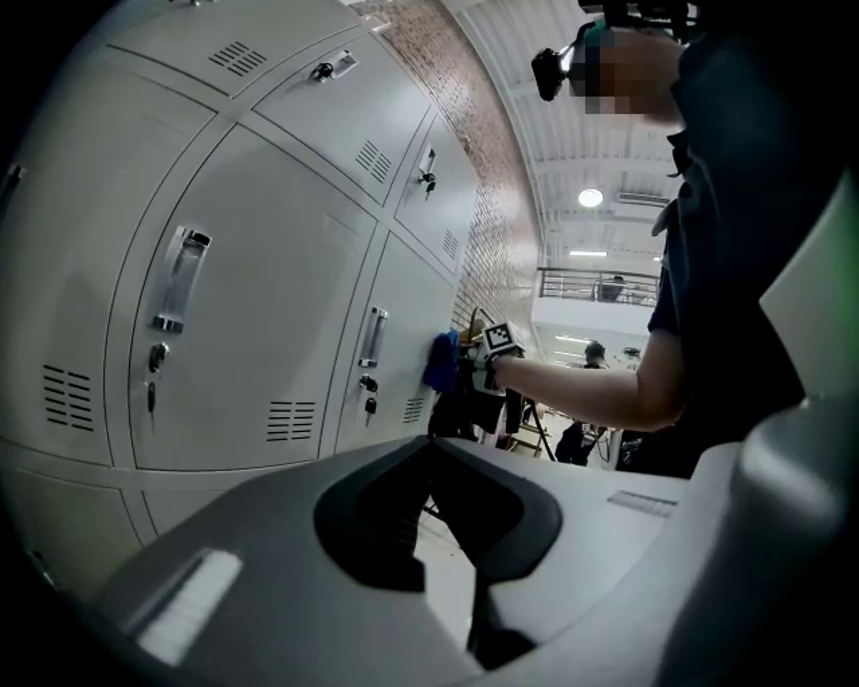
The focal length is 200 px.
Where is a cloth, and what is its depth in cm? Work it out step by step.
Pixel: (440, 360)
Edges: (435, 391), (453, 329)
Size in pixels = sqrt((453 - 435)**2 + (391 - 329)**2) = 65 px
True size ~ 16.4 cm
Depth = focal length * true size / size in pixels = 200 * 16.4 / 65 = 50.5 cm
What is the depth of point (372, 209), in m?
0.30
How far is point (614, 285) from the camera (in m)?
3.73
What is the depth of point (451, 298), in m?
0.56
